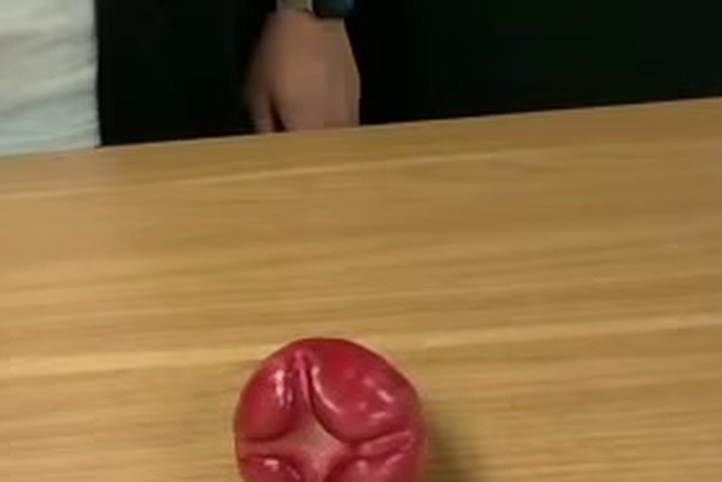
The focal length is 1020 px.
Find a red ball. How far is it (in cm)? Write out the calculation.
Pixel: (332, 436)
Edge pixels: (235, 435), (426, 435)
Span in the image = 426 - 235 = 191 px
Physical span ≈ 6.2 cm
Distance from the camera = focal length * physical span / span in the image = 1020 * 6.2 / 191 = 33.1 cm
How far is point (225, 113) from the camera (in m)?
0.722
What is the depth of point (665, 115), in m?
0.604
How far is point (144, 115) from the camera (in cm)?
70.2
